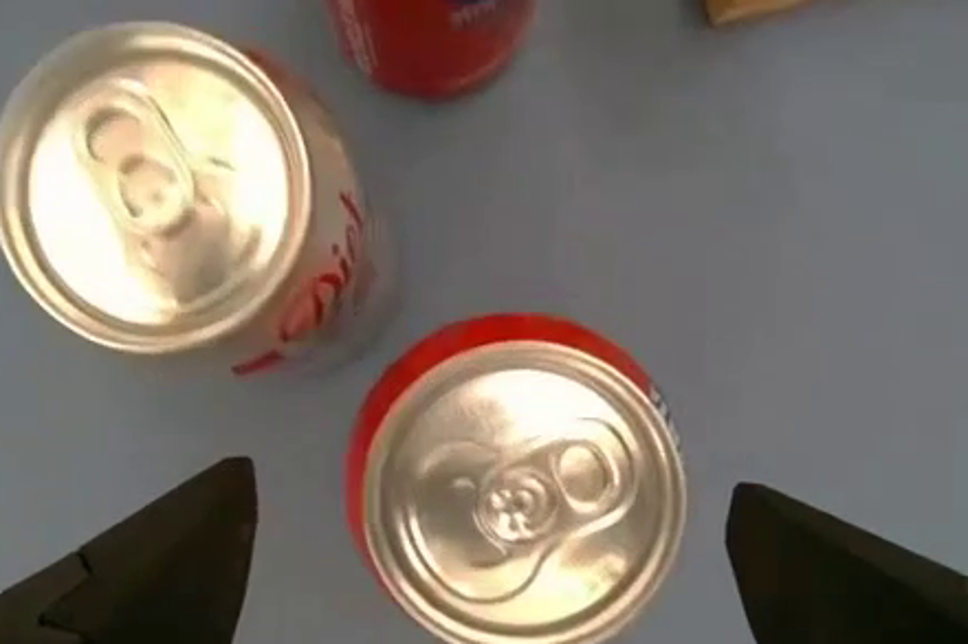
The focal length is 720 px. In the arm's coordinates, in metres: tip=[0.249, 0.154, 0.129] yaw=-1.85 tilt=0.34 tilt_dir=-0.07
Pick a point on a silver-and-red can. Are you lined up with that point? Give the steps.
Silver-and-red can: at (520, 491)
Spot straight below the gripper: (505, 496)
Error right in the image ~ 0.002 m
Error up in the image ~ 0.001 m
Image right, in the arm's axes = (cos(yaw), sin(yaw)) = (cos(-1.85), sin(-1.85)) = (-0.276, -0.961)
Image up, in the arm's axes = (-sin(yaw), cos(yaw)) = (0.961, -0.276)
Move = error right * image right + error up * image up = 0.002 * (-0.276, -0.961) + 0.001 * (0.961, -0.276) = (0.000, -0.002) m
Target = tip + move = (0.249, 0.154) + (0.000, -0.002) = (0.249, 0.152) m
Distance to move = sqrt(0.000**2 + (-0.002)**2) = 0.002 m
Lined up (within 0.02 m)? 0.002 < 0.02, so yes
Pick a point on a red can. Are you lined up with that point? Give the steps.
Red can: at (432, 42)
Spot straight below the gripper: (505, 496)
Error right in the image ~ -0.019 m
Error up in the image ~ 0.108 m
Image right, in the arm's axes = (cos(yaw), sin(yaw)) = (cos(-1.85), sin(-1.85)) = (-0.276, -0.961)
Image up, in the arm's axes = (-sin(yaw), cos(yaw)) = (0.961, -0.276)
Move = error right * image right + error up * image up = -0.019 * (-0.276, -0.961) + 0.108 * (0.961, -0.276) = (0.109, -0.012) m
Target = tip + move = (0.249, 0.154) + (0.109, -0.012) = (0.358, 0.142) m
Distance to move = sqrt(0.109**2 + (-0.012)**2) = 0.110 m
Lined up (within 0.02 m)? 0.110 >= 0.02, so no
